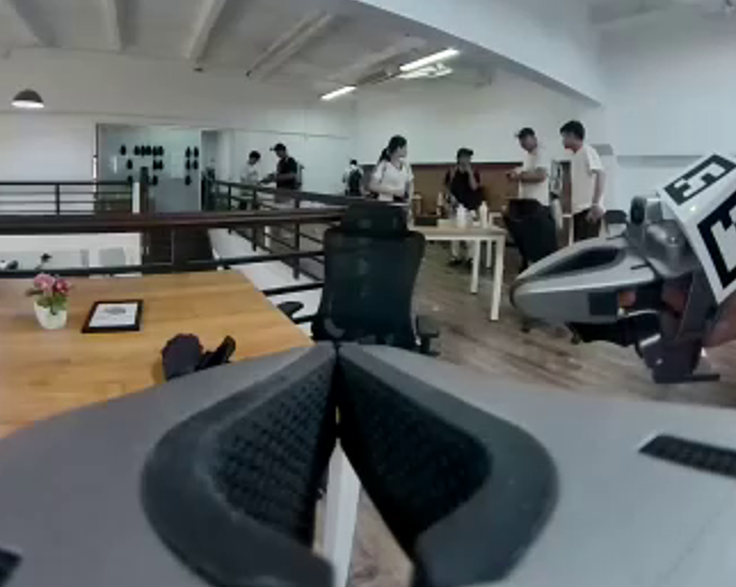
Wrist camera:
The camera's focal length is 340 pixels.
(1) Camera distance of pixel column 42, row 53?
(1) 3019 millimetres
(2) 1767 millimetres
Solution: 1
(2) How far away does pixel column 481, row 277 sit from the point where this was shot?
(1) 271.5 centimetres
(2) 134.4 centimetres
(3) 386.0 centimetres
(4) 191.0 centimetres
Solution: 3
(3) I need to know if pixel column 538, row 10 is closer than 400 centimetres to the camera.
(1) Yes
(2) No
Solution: 1
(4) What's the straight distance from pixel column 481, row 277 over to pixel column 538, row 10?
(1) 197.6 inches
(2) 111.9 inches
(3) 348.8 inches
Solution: 2
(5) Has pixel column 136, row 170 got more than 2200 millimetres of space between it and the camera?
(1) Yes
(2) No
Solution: 1
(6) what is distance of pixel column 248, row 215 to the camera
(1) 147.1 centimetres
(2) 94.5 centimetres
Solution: 1
